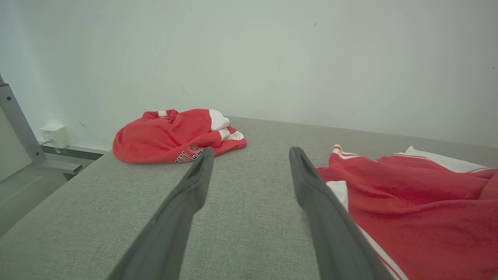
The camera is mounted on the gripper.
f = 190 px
The width of the small white box is 103 mm.
Measured end to end, the garment at (168, 136) is approximately 236 mm.
The garment at (168, 136) appears at a camera distance of 328 mm.
The small white box at (54, 132) and the garment at (168, 136) are 782 mm apart.
The distance between the camera and the small white box comes out to 738 mm.
